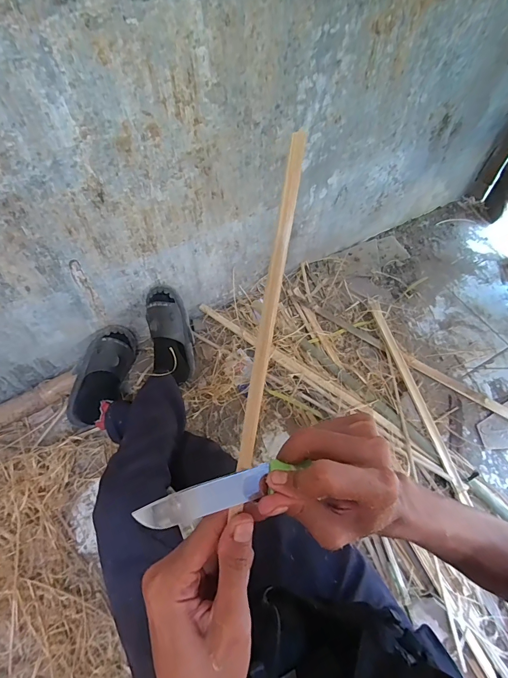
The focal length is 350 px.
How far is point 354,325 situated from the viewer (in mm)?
1193

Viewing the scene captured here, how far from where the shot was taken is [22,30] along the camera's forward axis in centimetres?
48.4

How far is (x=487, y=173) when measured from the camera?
150.8 cm

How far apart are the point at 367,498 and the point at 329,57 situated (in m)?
0.883

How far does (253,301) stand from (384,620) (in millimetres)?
952

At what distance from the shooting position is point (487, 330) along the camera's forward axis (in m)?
1.194

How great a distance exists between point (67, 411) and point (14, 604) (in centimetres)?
44.1

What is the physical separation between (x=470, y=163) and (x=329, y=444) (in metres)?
1.617

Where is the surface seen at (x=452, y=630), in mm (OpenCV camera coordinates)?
(426, 625, 749)

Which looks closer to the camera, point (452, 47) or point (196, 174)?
point (196, 174)

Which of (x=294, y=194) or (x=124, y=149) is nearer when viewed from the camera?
(x=294, y=194)

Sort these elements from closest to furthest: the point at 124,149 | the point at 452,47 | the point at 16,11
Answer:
the point at 16,11
the point at 124,149
the point at 452,47

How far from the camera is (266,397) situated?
104.2 centimetres

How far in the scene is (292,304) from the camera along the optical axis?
121.2cm

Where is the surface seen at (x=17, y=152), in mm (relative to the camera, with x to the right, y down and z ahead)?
(-398, -313, 588)

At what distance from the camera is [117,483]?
580 millimetres

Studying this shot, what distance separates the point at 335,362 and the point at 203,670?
0.925 metres

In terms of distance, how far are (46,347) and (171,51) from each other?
30.13 inches

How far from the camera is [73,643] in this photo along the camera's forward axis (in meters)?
0.751

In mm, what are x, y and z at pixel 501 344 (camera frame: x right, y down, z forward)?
(835, 17, 1177)

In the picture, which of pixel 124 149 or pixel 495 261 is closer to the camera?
pixel 124 149

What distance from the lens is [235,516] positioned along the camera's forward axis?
24.4 cm

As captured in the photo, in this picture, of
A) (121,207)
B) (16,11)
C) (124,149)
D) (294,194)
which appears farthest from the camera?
(121,207)
